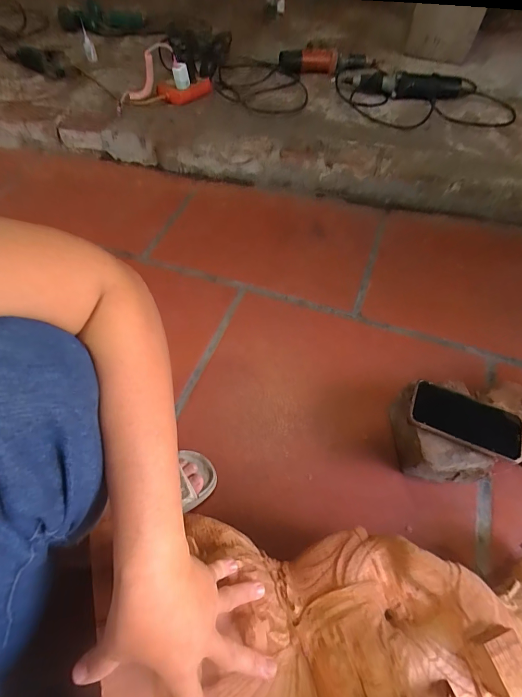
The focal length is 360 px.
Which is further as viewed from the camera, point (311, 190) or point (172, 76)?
point (172, 76)

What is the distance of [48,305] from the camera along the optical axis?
0.214 m

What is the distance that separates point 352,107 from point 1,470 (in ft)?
4.317

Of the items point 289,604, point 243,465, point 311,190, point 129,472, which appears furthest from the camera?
point 311,190

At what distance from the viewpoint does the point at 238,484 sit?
572mm

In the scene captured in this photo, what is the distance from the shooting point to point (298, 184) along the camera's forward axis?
936 millimetres

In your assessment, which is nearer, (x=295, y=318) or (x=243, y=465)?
(x=243, y=465)

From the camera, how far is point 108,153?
1.039 metres

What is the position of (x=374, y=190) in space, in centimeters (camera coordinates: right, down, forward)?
(29.4, -40.8, 92.6)

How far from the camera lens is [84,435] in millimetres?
224

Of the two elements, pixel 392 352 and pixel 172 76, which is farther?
pixel 172 76

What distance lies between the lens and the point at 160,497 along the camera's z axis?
250mm

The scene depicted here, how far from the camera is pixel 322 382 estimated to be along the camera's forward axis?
2.204 feet

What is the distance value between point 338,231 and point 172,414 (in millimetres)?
831

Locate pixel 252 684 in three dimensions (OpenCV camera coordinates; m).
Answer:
(-0.007, 0.280, 0.299)

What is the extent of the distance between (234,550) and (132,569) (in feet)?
0.573

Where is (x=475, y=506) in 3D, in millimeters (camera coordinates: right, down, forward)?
(322, 238, 539)

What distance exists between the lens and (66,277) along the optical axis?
0.217 meters

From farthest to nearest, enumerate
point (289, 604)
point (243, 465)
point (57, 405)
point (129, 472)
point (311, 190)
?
point (311, 190) → point (243, 465) → point (289, 604) → point (129, 472) → point (57, 405)

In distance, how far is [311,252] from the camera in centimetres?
98.2

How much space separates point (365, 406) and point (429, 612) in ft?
1.009

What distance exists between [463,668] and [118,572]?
348 mm

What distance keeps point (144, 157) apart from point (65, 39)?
53.3 cm
